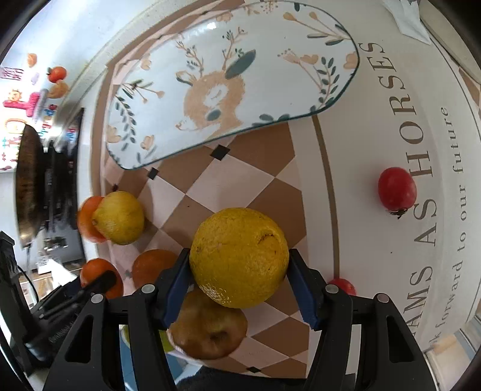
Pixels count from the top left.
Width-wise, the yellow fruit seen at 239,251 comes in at 5.5 centimetres.
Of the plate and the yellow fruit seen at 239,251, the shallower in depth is the yellow fruit.
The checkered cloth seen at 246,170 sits 14.9 centimetres from the camera.
